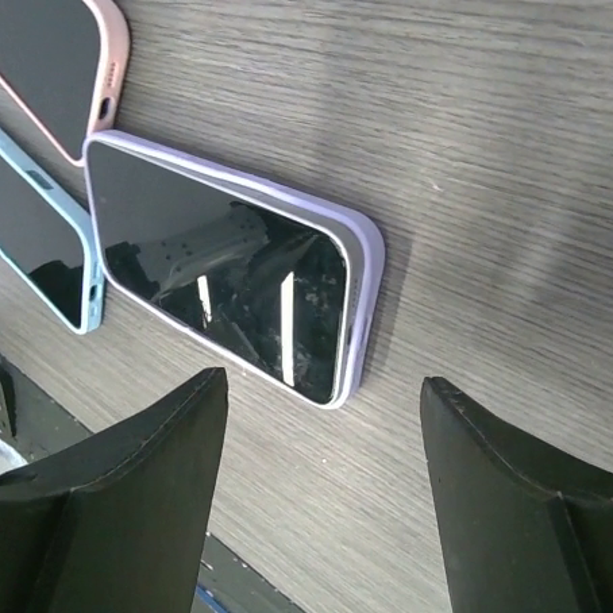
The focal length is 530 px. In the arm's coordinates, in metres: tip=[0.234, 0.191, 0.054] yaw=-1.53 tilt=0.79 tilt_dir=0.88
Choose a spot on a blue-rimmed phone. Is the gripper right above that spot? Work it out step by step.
Blue-rimmed phone: pixel (37, 226)
Going straight down, the gripper lands at: (398, 339)
Offset right in the picture ≈ -0.218 m
Offset up in the picture ≈ 0.015 m
Picture right, in the arm's axes = (cos(yaw), sin(yaw)) = (cos(-1.53), sin(-1.53)) = (0.041, -0.999)
Picture up, in the arm's axes = (-sin(yaw), cos(yaw)) = (0.999, 0.041)
Move = offset right × picture right + offset up × picture up = -0.218 × (0.041, -0.999) + 0.015 × (0.999, 0.041) = (0.006, 0.218) m
New position = tip + move = (0.234, 0.191) + (0.006, 0.218) = (0.240, 0.409) m
Distance to move = √(0.006² + 0.218²) = 0.218 m
Lined up (within 0.02 m)? 0.218 ≥ 0.02, so no
